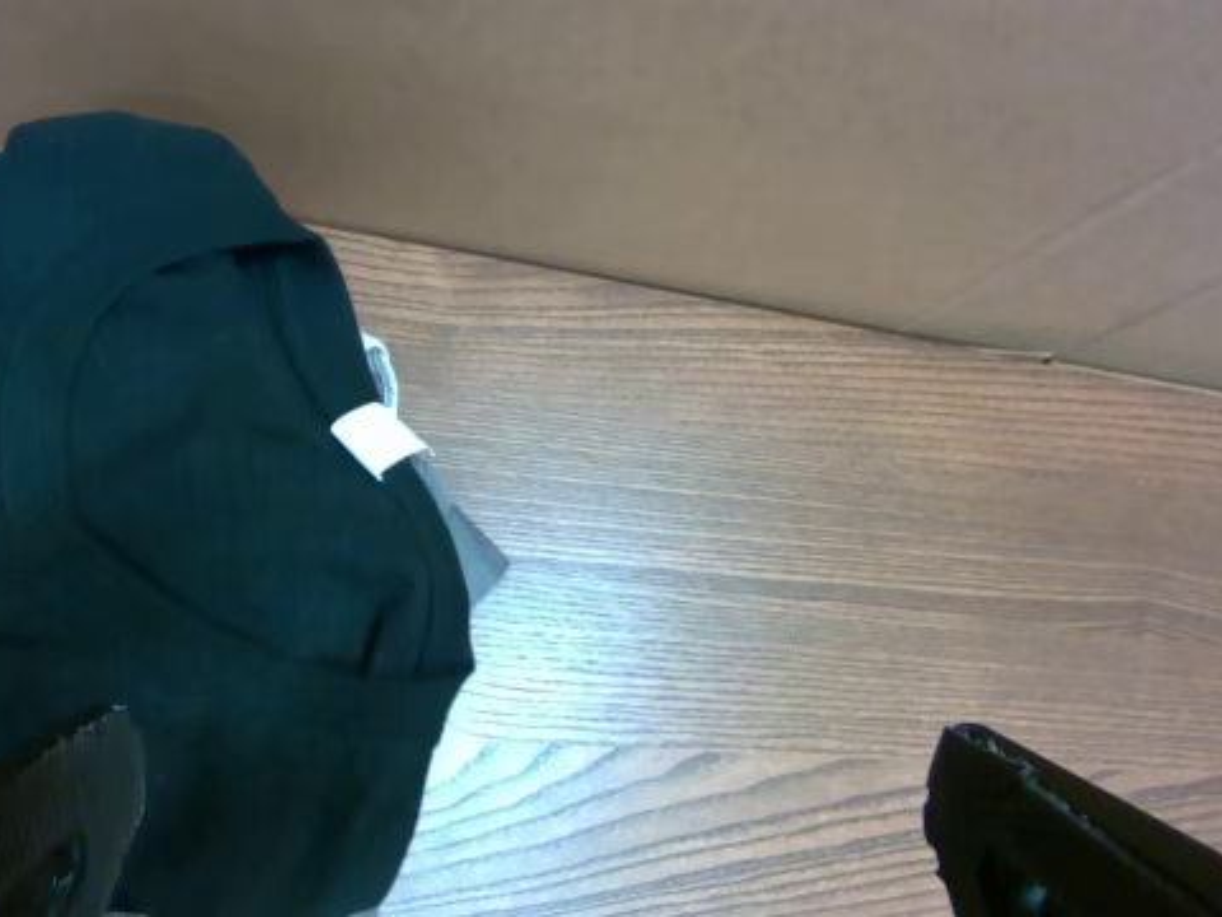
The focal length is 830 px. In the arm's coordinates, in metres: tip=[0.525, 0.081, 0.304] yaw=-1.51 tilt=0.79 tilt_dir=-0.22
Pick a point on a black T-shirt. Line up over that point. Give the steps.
Black T-shirt: pixel (57, 513)
Going straight down, the gripper lands at: (370, 726)
Offset right in the image ~ -0.101 m
Offset up in the image ~ 0.060 m
Image right, in the arm's axes = (cos(yaw), sin(yaw)) = (cos(-1.51), sin(-1.51)) = (0.061, -0.998)
Image up, in the arm's axes = (-sin(yaw), cos(yaw)) = (0.998, 0.061)
Move = offset right * image right + offset up * image up = -0.101 * (0.061, -0.998) + 0.060 * (0.998, 0.061) = (0.054, 0.104) m
Target = tip + move = (0.525, 0.081) + (0.054, 0.104) = (0.579, 0.185) m
Length of the move = sqrt(0.054**2 + 0.104**2) = 0.117 m
Lined up before moving (within 0.02 m)? 0.117 >= 0.02, so no
